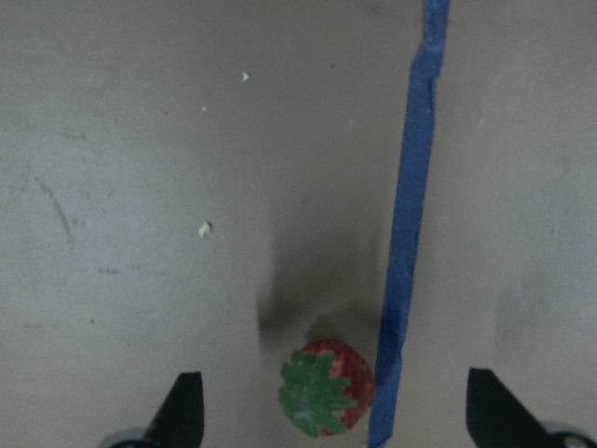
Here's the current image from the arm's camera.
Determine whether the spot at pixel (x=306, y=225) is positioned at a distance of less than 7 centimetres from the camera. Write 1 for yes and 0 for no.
0

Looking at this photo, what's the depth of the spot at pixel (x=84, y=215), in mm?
About 157 millimetres

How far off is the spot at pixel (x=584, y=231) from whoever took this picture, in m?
About 0.153 metres

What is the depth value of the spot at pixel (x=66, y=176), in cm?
About 15.4 centimetres

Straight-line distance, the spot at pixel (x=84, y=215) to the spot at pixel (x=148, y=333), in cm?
About 5.1 centimetres

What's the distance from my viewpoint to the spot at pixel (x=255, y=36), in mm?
About 139 millimetres

